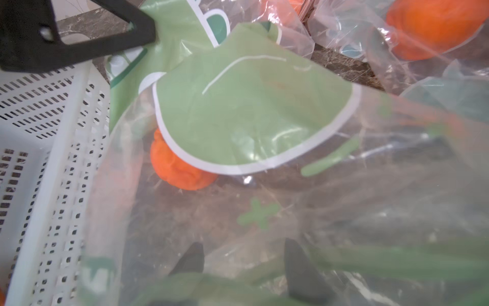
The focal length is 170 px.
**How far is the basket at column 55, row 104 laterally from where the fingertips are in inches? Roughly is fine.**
Left: 10in

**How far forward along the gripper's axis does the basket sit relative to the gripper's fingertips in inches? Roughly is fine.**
7in

